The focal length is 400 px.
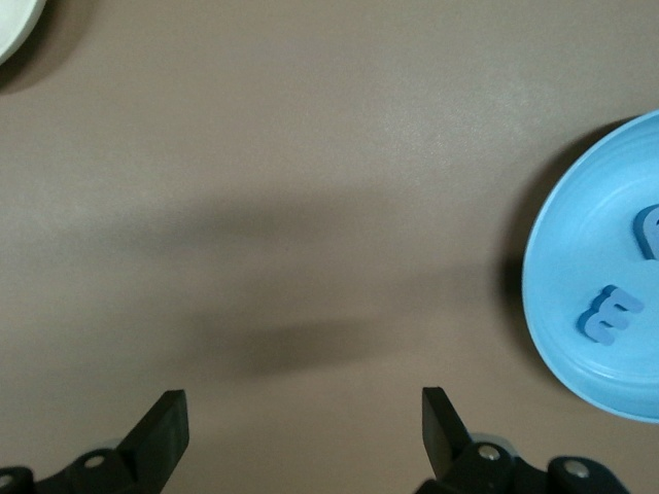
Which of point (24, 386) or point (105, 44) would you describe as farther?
point (24, 386)

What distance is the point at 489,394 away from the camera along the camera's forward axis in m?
0.280

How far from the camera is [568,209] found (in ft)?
0.806

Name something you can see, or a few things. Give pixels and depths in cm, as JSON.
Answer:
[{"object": "light blue plate", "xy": [577, 237], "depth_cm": 25.2}]

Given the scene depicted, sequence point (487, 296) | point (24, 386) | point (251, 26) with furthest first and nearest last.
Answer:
point (24, 386), point (487, 296), point (251, 26)

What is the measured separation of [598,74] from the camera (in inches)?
9.45

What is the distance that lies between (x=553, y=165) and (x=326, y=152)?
0.471ft

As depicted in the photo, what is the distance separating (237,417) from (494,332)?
0.193 metres

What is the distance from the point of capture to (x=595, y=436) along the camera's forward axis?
282mm

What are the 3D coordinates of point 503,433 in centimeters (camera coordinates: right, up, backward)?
(12.3, -13.3, -28.5)

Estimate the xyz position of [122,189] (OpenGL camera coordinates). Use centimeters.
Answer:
(-14.0, 3.9, -26.5)

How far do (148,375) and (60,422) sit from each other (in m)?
0.082

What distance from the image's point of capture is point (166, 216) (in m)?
0.267

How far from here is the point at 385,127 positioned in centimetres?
25.1

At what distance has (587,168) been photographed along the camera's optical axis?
0.777 feet

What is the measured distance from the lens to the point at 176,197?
0.264 m

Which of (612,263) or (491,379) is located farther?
(491,379)

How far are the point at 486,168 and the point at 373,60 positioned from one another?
0.098 meters
